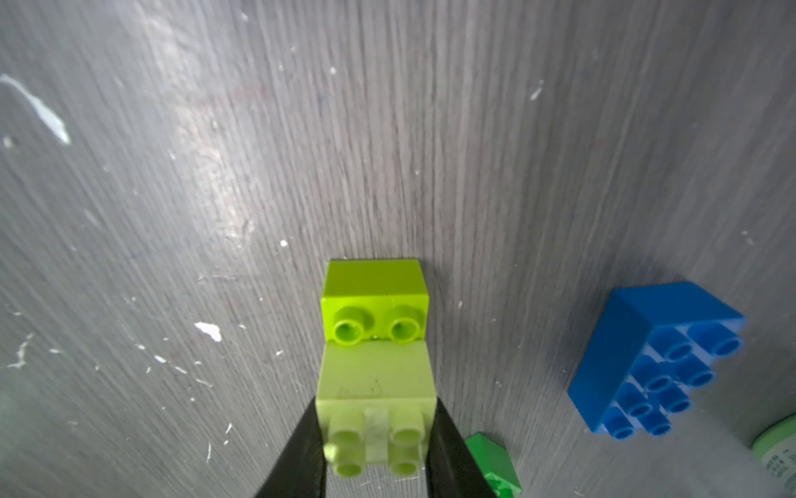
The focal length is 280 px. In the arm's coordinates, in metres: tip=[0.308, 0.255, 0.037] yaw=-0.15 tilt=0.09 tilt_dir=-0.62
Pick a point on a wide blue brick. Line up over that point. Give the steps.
Wide blue brick: pixel (655, 357)
Where the gripper would land: (387, 410)
Offset right in the picture ≈ 0.097 m
Offset up in the picture ≈ 0.012 m
Picture right, in the arm's axes = (cos(yaw), sin(yaw)) = (cos(-0.15), sin(-0.15)) = (0.989, -0.149)
Picture up, in the arm's axes = (-sin(yaw), cos(yaw)) = (0.149, 0.989)
Move = offset right × picture right + offset up × picture up = 0.097 × (0.989, -0.149) + 0.012 × (0.149, 0.989) = (0.098, -0.003) m
New position = tip + move = (0.308, 0.255) + (0.098, -0.003) = (0.406, 0.252) m
Length of the move = √(0.098² + (-0.003)²) = 0.098 m
Lined up before the move (within 0.02 m)? 0.098 ≥ 0.02, so no
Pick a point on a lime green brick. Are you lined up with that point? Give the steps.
Lime green brick: pixel (374, 286)
Where the gripper would land: (387, 410)
Offset right in the picture ≈ -0.003 m
Offset up in the picture ≈ 0.042 m
Picture right, in the arm's axes = (cos(yaw), sin(yaw)) = (cos(-0.15), sin(-0.15)) = (0.989, -0.149)
Picture up, in the arm's axes = (-sin(yaw), cos(yaw)) = (0.149, 0.989)
Move = offset right × picture right + offset up × picture up = -0.003 × (0.989, -0.149) + 0.042 × (0.149, 0.989) = (0.003, 0.042) m
New position = tip + move = (0.308, 0.255) + (0.003, 0.042) = (0.311, 0.297) m
Length of the move = √(0.003² + 0.042²) = 0.042 m
Lined up (within 0.02 m)? 0.042 ≥ 0.02, so no
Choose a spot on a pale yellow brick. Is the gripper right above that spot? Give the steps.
Pale yellow brick: pixel (374, 381)
Where the gripper would land: (387, 410)
Offset right in the picture ≈ -0.005 m
Offset up in the picture ≈ 0.027 m
Picture right, in the arm's axes = (cos(yaw), sin(yaw)) = (cos(-0.15), sin(-0.15)) = (0.989, -0.149)
Picture up, in the arm's axes = (-sin(yaw), cos(yaw)) = (0.149, 0.989)
Move = offset right × picture right + offset up × picture up = -0.005 × (0.989, -0.149) + 0.027 × (0.149, 0.989) = (-0.001, 0.027) m
New position = tip + move = (0.308, 0.255) + (-0.001, 0.027) = (0.307, 0.282) m
Length of the move = √((-0.001)² + 0.027²) = 0.027 m
Lined up (within 0.02 m)? 0.027 ≥ 0.02, so no
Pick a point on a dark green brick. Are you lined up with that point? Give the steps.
Dark green brick: pixel (491, 468)
Where the gripper would land: (387, 410)
Offset right in the picture ≈ 0.055 m
Offset up in the picture ≈ -0.067 m
Picture right, in the arm's axes = (cos(yaw), sin(yaw)) = (cos(-0.15), sin(-0.15)) = (0.989, -0.149)
Picture up, in the arm's axes = (-sin(yaw), cos(yaw)) = (0.149, 0.989)
Move = offset right × picture right + offset up × picture up = 0.055 × (0.989, -0.149) + (-0.067) × (0.149, 0.989) = (0.044, -0.074) m
New position = tip + move = (0.308, 0.255) + (0.044, -0.074) = (0.352, 0.181) m
Length of the move = √(0.044² + (-0.074)²) = 0.086 m
Lined up (within 0.02 m)? 0.086 ≥ 0.02, so no
